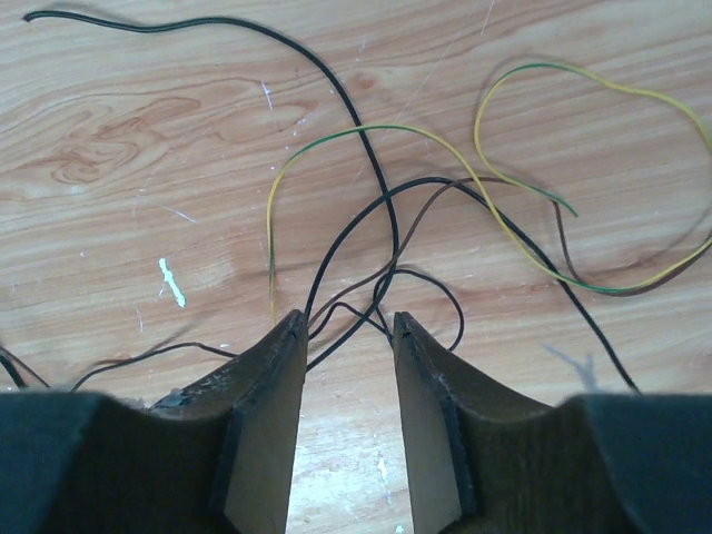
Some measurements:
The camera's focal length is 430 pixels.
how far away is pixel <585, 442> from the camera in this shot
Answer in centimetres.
3.5 cm, roughly.

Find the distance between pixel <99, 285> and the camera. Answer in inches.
Depth: 8.6 in.

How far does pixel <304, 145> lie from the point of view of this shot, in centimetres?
20.9 cm from the camera.

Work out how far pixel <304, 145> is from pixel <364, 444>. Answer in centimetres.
Best guess: 15.2 cm.

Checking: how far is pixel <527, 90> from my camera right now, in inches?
It's roughly 8.0 in from the lens.

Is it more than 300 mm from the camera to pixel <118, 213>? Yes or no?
no

